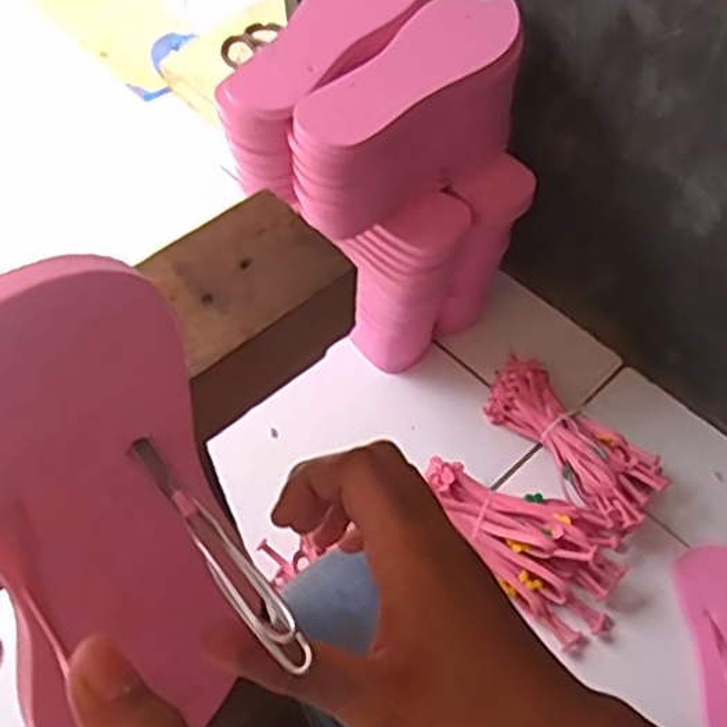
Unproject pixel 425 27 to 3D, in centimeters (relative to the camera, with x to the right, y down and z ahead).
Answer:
(5.5, -29.6, 70.6)

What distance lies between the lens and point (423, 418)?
2.986 ft

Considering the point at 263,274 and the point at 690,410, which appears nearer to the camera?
the point at 263,274

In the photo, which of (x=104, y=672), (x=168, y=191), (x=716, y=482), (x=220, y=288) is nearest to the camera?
(x=104, y=672)

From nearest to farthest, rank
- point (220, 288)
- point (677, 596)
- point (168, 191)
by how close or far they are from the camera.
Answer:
point (220, 288), point (677, 596), point (168, 191)

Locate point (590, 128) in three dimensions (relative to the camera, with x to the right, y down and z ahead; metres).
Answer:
(0.221, -0.229, 0.780)

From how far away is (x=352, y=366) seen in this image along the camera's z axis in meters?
0.938

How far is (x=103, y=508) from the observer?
0.802ft

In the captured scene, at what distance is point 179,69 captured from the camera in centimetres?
118.6

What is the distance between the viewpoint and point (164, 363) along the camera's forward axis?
238mm

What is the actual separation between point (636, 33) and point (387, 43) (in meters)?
0.212

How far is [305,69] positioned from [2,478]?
54.6 cm

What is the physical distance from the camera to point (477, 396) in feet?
2.999

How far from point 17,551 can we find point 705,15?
626 mm

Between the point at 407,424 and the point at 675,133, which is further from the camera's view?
the point at 407,424

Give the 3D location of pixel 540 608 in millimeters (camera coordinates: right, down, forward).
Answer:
(167, 231, 760)

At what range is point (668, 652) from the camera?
749mm

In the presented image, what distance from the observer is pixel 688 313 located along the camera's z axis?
32.09 inches

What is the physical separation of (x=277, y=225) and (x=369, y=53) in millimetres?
452

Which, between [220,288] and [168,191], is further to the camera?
[168,191]

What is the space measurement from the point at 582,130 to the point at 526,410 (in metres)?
0.288

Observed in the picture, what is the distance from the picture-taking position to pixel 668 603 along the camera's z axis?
0.764 m

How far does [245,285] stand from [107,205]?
3.701 ft
